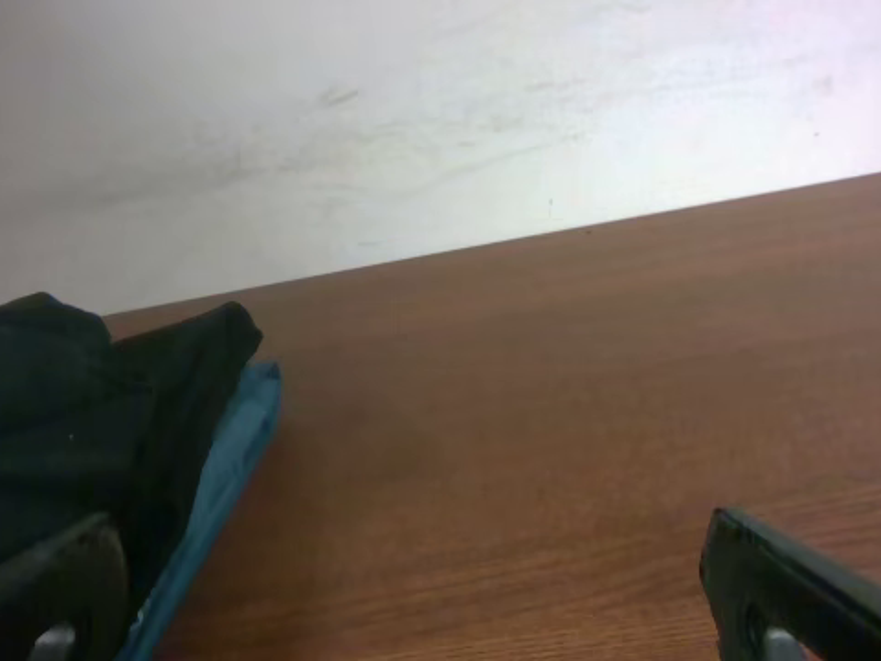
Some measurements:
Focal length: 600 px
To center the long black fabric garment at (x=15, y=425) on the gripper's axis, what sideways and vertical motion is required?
left 14.5 cm; down 5.2 cm
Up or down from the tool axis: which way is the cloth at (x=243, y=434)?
down
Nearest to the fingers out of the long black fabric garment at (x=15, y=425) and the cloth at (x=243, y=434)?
the long black fabric garment
